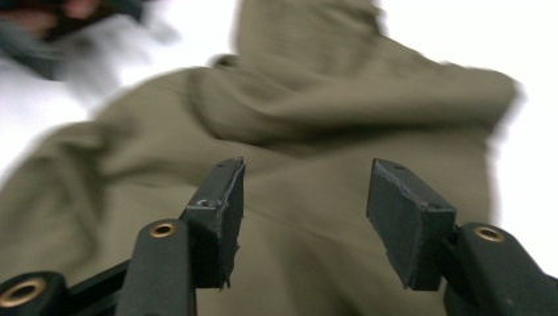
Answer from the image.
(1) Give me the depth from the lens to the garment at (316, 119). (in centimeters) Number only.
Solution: 18.1
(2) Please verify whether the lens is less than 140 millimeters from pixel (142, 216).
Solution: no
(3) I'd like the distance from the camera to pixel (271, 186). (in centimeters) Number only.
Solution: 16.9
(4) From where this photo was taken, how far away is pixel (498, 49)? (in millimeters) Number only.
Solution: 234
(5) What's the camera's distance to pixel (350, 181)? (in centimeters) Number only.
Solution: 16.7
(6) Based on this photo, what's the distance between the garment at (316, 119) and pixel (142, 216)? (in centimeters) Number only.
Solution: 12.2
